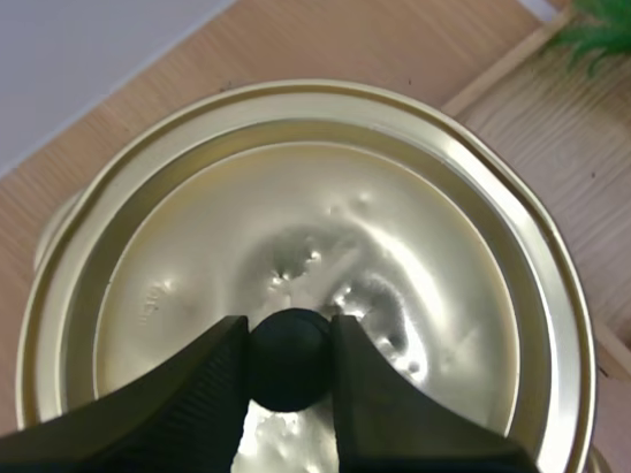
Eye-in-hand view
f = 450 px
1. Give me the depth of the surface at column 436, row 371. (Unit: metres) Digits only.
0.145
2. How far off is the surface at column 27, row 229 from whoever took this picture? (Unit: metres) Digits only.
0.268
3. Of the surface at column 446, row 432 and the surface at column 553, row 285, is the latter farther from the camera?
yes
